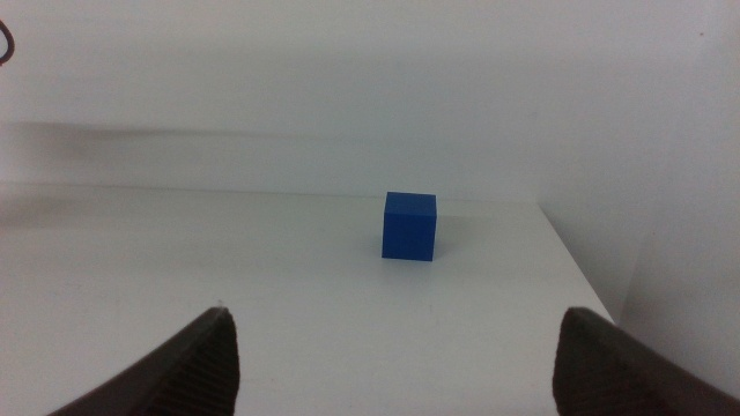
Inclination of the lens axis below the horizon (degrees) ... 25°
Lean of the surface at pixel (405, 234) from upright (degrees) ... 9°
